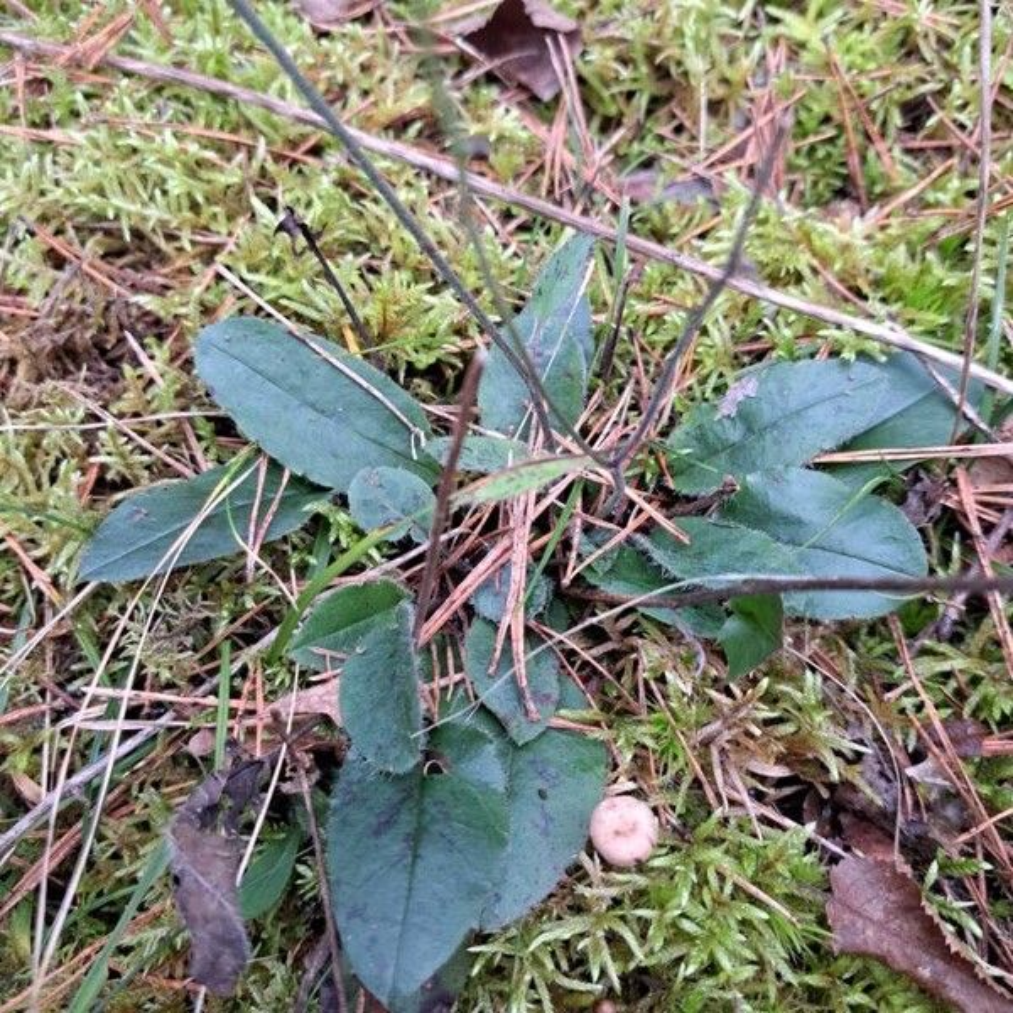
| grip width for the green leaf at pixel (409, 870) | 3 cm |
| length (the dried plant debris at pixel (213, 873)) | 4 cm |
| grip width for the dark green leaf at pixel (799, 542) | 3 cm |
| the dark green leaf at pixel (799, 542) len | 6 cm |
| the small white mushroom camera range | 29 cm |
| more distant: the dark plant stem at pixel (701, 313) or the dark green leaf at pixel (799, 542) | the dark green leaf |
